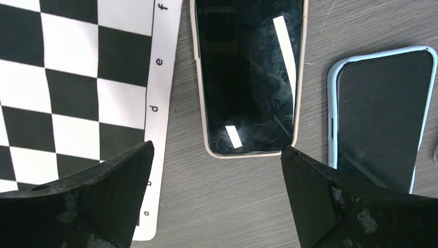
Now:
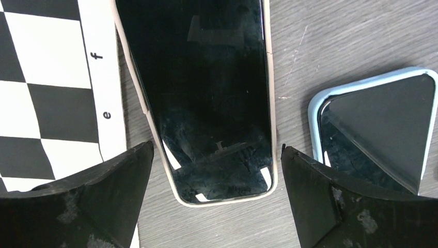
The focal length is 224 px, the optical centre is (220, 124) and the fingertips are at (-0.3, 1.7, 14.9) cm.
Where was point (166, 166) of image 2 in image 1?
[203, 116]
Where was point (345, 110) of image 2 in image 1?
[359, 76]
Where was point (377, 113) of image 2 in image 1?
[385, 82]
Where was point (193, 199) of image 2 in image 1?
[220, 150]
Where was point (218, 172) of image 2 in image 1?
[247, 125]
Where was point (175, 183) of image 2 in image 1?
[208, 133]
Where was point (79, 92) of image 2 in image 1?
[141, 38]
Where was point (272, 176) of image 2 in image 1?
[293, 134]
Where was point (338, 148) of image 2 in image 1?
[351, 111]
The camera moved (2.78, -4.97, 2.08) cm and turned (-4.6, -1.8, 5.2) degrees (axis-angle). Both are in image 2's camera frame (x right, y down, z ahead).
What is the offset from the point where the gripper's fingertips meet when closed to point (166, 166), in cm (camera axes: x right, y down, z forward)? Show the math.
In image 1: (203, 116)
Lens distortion: small
Corrected for the turn = (203, 116) rotated by (4.6, 1.8, -5.2) degrees = (209, 99)
Disparity in y = 99 - 166 = -67 px
Pixels from centre = 99 - 124 = -25 px
Depth = (focal length * move down - pixels from centre * move ahead) / disparity = (224 * (-4.97) - (-25) * 2.08) / (-67) = (-1113.28 - (-52)) / (-67) = -1061.28 / (-67) = 15.8 cm
Right of the camera = (x - centre x) * depth / focal length = (166 - 220) * 15.8 / 224 = -3.8 cm
Down from the camera = (y - centre y) * depth / focal length = (166 - 124) * 15.8 / 224 = 3.0 cm
From the fingertips = (right, down, depth) - fingertips = (-3.8, 3.0, 15.8) - (-0.3, 1.7, 14.9) = (-3.5, 1.3, 0.9) cm
Is that point where the fingertips would close? maybe
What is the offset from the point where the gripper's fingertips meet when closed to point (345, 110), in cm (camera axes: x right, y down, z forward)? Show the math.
In image 1: (359, 76)
Lens distortion: small
Corrected for the turn = (359, 76) rotated by (4.6, 1.8, -5.2) degrees = (366, 42)
Disparity in y = 42 - 110 = -68 px
Pixels from centre = 42 - 124 = -82 px
Depth = (focal length * move down - pixels from centre * move ahead) / disparity = (224 * (-4.97) - (-82) * 2.08) / (-68) = (-1113.28 - (-170.56)) / (-68) = -942.72 / (-68) = 13.9 cm
Right of the camera = (x - centre x) * depth / focal length = (345 - 220) * 13.9 / 224 = 7.8 cm
Down from the camera = (y - centre y) * depth / focal length = (110 - 124) * 13.9 / 224 = -0.9 cm
From the fingertips = (right, down, depth) - fingertips = (7.8, -0.9, 13.9) - (-0.3, 1.7, 14.9) = (8.1, -2.6, -1.0) cm
Is that point where the fingertips would close? no
